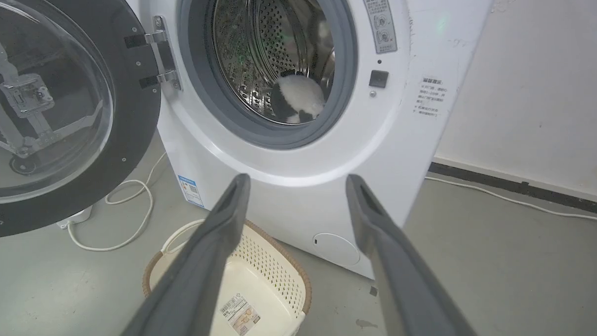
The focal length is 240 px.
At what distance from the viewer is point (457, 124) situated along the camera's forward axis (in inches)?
31.64

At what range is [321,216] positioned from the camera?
519 millimetres

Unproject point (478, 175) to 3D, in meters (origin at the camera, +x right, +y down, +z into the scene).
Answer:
(0.627, 0.027, 0.853)

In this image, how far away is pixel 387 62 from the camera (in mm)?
318

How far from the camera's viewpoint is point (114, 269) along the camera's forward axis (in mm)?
608

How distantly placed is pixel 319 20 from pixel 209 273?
0.743 m

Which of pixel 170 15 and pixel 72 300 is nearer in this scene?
pixel 170 15

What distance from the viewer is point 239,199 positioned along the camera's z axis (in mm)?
93

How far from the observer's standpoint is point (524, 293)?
0.573m

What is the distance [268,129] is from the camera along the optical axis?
1.741 feet

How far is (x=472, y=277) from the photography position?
1.990 ft

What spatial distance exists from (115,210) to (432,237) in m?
0.997

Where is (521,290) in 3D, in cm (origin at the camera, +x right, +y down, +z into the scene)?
(54.5, 29.9, 57.8)

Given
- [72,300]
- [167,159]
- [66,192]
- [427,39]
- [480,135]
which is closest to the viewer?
[427,39]

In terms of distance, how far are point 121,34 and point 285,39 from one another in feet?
1.504

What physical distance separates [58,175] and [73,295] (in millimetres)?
389

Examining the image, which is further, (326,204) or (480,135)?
(480,135)

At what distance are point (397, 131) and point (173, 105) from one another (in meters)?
0.474

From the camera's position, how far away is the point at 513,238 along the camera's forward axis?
0.696 metres

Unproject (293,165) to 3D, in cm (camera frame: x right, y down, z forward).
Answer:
(-1.1, -0.6, 49.4)

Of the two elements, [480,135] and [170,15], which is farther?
[480,135]

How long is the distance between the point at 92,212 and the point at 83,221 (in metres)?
0.039

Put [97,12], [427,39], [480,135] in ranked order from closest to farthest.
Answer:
1. [427,39]
2. [97,12]
3. [480,135]
